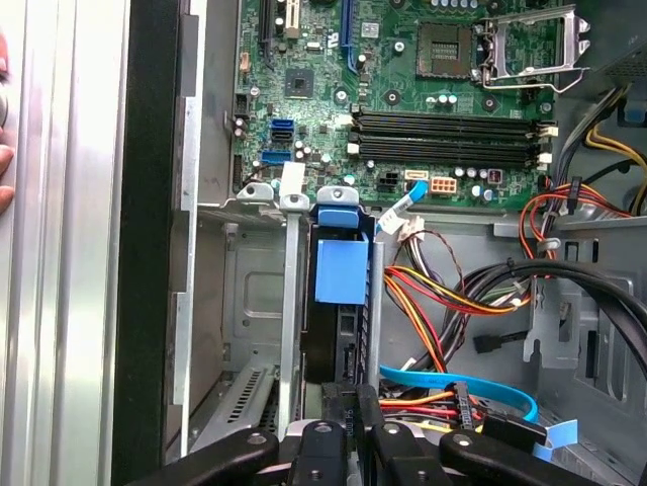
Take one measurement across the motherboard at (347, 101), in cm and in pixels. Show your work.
True size ≈ 24.2 cm
Edges: (235, 100), (552, 105)
Size in pixels = √((552 − 235)² + (105 − 100)²) = 317 px
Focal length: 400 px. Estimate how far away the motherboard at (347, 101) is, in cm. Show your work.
Distance from the camera = focal length × true size / size in pixels = 400 × 24.2 / 317 = 30.5 cm
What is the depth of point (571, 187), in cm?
27.1
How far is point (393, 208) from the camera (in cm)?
25.6
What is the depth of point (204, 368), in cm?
25.6
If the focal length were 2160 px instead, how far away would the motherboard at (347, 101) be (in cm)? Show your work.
Distance from the camera = focal length × true size / size in pixels = 2160 × 24.2 / 317 = 164.9 cm
